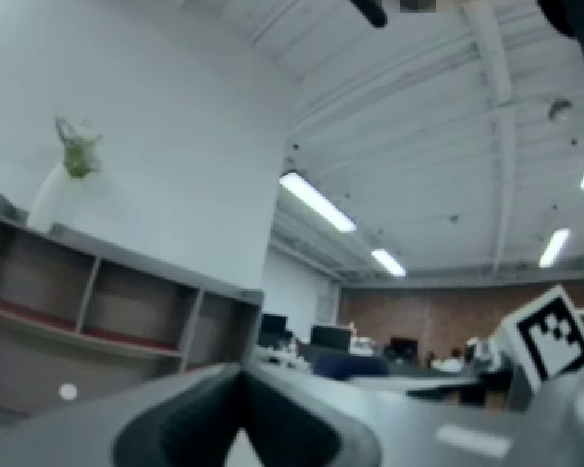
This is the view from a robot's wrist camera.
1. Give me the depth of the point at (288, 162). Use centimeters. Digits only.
244.6
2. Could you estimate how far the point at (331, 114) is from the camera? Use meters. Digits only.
1.821
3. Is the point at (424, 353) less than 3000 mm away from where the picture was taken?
nope
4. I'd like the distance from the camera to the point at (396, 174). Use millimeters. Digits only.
2381
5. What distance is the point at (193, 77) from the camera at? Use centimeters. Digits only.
86.8
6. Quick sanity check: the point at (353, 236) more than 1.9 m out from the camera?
yep
